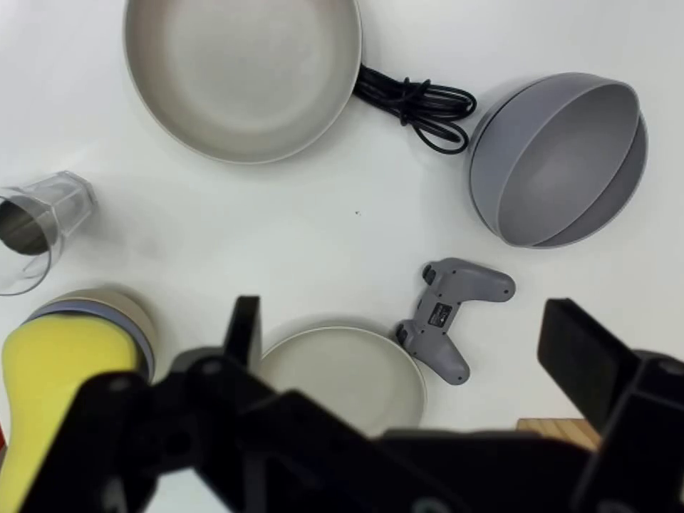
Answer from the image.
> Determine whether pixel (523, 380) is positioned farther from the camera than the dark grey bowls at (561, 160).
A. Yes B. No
A. Yes
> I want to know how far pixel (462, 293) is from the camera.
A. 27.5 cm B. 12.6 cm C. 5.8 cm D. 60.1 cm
D. 60.1 cm
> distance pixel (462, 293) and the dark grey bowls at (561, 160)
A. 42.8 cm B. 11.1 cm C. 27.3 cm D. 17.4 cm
D. 17.4 cm
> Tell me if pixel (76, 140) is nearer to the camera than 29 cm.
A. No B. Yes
A. No
